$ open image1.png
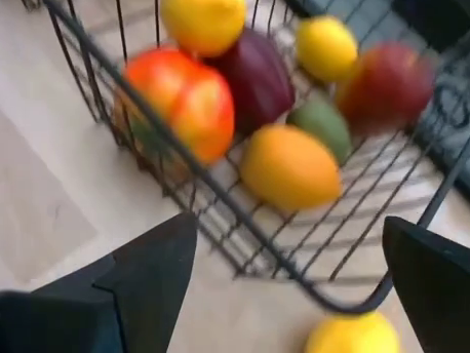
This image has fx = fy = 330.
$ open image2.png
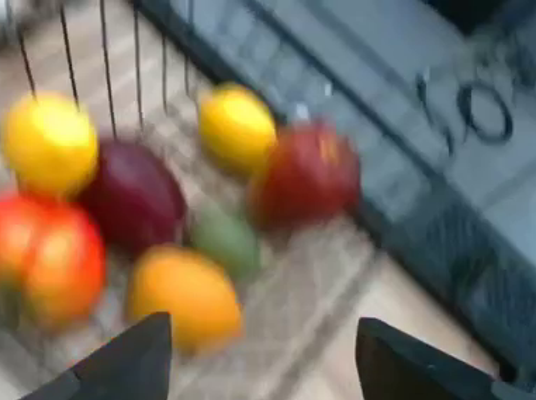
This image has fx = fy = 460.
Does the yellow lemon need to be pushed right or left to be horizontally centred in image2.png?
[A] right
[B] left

A

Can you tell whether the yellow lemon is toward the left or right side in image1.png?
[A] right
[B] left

A

